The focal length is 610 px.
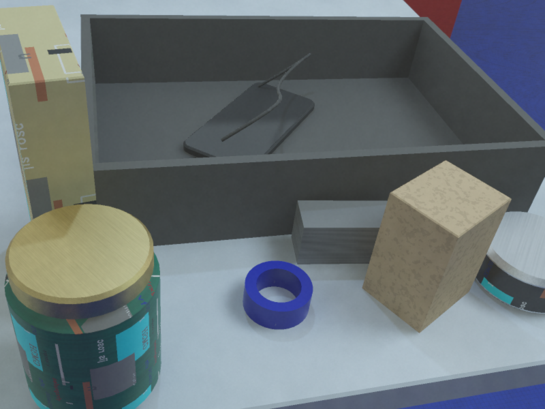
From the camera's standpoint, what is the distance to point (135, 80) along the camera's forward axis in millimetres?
652

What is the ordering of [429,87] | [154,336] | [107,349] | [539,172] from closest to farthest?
1. [107,349]
2. [154,336]
3. [539,172]
4. [429,87]

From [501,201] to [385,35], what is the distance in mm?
342

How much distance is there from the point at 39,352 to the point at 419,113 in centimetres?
48.9

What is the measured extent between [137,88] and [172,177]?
0.248 m

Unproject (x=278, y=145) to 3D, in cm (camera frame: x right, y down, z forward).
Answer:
(0.6, -5.7, 58.6)

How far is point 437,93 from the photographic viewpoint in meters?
0.671

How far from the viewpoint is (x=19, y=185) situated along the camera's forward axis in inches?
19.99

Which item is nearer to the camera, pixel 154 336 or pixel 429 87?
pixel 154 336

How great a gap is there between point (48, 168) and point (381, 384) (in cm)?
24.4

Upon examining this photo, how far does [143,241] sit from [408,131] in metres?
0.393

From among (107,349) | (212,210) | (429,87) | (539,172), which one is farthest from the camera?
(429,87)

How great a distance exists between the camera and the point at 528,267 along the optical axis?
0.445 meters

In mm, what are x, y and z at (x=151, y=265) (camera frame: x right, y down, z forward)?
(-62, 32, 315)

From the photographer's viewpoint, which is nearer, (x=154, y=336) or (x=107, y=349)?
(x=107, y=349)

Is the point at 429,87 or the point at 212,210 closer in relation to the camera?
the point at 212,210

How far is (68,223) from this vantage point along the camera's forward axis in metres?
0.324

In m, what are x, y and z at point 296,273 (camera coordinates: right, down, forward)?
(0.017, 0.050, 0.437)

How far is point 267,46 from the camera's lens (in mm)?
663

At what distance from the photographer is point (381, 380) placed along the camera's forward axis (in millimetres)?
397

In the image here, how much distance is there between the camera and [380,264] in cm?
43.3

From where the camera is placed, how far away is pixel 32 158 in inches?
12.87

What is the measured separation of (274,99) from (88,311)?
0.396 m
